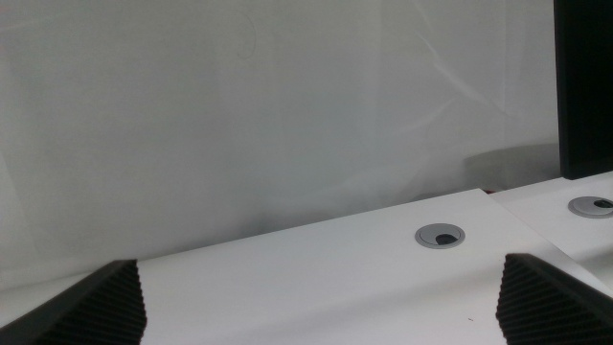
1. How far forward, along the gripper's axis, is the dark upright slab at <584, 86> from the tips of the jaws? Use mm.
303 mm or so.
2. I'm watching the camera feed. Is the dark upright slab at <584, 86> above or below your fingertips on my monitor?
The dark upright slab at <584, 86> appears above the fingertips in the photo.
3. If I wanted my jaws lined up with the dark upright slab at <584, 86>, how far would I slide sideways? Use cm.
24.7 cm right, more or less.
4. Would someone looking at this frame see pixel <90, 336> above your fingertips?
No.
